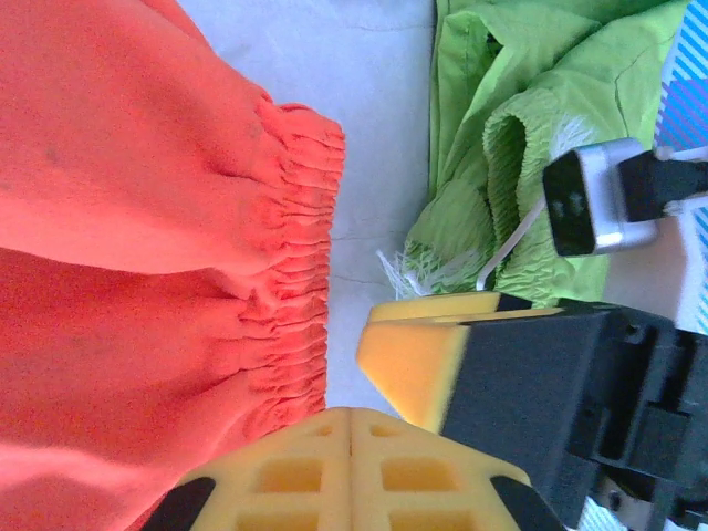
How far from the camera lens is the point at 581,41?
0.287 meters

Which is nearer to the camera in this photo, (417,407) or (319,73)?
(417,407)

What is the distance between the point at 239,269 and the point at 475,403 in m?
0.075

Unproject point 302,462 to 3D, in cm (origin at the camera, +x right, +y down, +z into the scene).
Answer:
(-0.7, 3.2, 7.0)

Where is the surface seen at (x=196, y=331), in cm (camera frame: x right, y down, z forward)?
(-4.5, 1.9, 12.9)

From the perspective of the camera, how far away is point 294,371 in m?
0.156

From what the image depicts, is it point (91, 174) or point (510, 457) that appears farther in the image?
point (510, 457)

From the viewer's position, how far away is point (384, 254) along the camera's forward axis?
0.248 m

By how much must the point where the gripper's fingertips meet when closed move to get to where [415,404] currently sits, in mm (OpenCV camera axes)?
(18, 3, 29)

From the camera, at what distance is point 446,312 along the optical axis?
0.657 feet

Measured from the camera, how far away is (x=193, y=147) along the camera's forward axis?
110 mm

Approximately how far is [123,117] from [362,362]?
96 mm

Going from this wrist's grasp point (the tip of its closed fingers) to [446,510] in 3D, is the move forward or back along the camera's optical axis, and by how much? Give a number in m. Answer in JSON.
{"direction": "back", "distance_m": 0.035}

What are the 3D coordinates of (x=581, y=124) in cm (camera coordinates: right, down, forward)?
(12.4, -7.6, 22.9)

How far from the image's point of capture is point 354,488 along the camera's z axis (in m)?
0.061

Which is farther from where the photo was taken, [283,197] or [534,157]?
[534,157]

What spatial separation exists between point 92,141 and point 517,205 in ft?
0.676

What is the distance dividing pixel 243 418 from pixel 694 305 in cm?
15.3

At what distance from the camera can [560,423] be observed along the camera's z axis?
0.378 ft

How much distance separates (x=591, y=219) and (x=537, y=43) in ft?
0.462

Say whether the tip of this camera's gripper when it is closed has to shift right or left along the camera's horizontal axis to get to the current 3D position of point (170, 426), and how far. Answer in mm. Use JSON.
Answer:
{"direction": "left", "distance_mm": 51}

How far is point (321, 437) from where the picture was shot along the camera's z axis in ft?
0.250

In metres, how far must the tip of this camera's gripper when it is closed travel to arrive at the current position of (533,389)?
0.054

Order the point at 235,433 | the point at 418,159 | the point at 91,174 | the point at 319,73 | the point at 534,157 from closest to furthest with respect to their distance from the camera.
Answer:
the point at 91,174 < the point at 235,433 < the point at 319,73 < the point at 534,157 < the point at 418,159

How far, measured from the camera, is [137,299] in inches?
4.81

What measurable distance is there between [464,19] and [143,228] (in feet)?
0.668

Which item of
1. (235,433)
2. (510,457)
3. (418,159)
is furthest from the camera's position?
(418,159)
